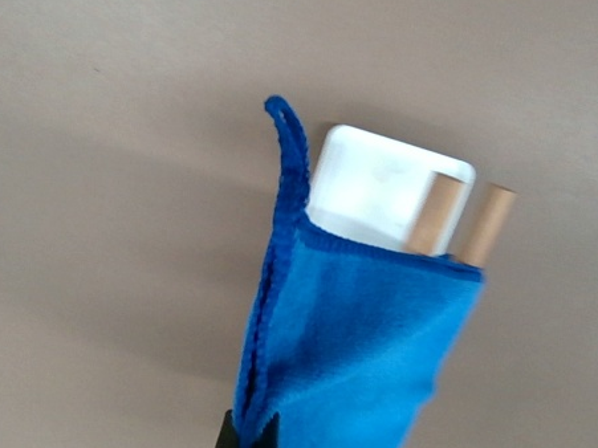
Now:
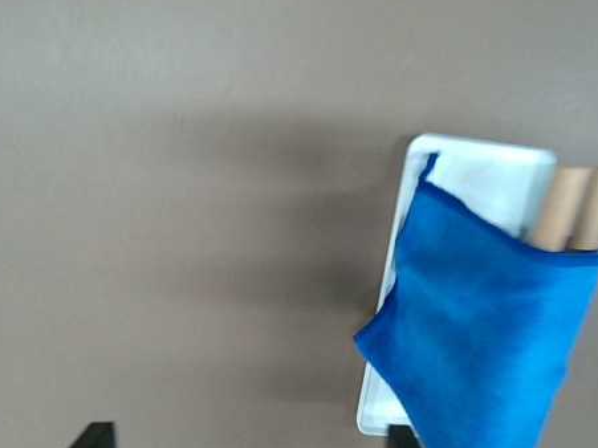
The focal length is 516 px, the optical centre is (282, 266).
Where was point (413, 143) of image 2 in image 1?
[333, 133]
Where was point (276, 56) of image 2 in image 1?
[202, 18]
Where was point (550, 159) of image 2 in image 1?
[471, 173]
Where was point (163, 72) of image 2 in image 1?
[80, 14]
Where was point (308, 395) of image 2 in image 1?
[198, 374]
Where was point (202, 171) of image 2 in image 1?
[111, 127]
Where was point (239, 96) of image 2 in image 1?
[159, 53]
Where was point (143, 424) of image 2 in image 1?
[24, 380]
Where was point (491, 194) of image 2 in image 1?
[407, 197]
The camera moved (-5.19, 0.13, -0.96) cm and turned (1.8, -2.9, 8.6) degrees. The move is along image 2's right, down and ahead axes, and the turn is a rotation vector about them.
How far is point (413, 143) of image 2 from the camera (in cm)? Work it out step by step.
In image 1: (333, 133)
Lens distortion: small
Corrected for the turn = (333, 133) rotated by (-1.8, 2.9, -8.6) degrees = (340, 141)
Parallax in x = 340 - 413 = -73 px
Pixels from centre = 340 - 282 = 58 px
Depth = (focal length * move right - pixels from centre * move ahead) / parallax = (516 * (-5.19) - 58 * (-0.96)) / (-73) = (-2678.04 - (-55.68)) / (-73) = -2622.36 / (-73) = 35.9 cm
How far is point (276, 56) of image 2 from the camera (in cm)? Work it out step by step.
In image 1: (202, 18)
Lens distortion: small
Corrected for the turn = (202, 18) rotated by (-1.8, 2.9, -8.6) degrees = (195, 52)
Parallax in x = 195 - 276 = -81 px
Pixels from centre = 195 - 282 = -87 px
Depth = (focal length * move right - pixels from centre * move ahead) / parallax = (516 * (-5.19) - (-87) * (-0.96)) / (-81) = (-2678.04 - 83.52) / (-81) = -2761.56 / (-81) = 34.1 cm
